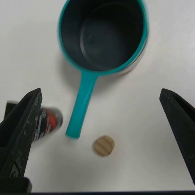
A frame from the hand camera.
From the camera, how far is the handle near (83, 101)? about 0.226 meters
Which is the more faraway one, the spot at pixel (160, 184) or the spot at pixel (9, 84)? the spot at pixel (9, 84)
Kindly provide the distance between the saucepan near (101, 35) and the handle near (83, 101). about 0.121 meters
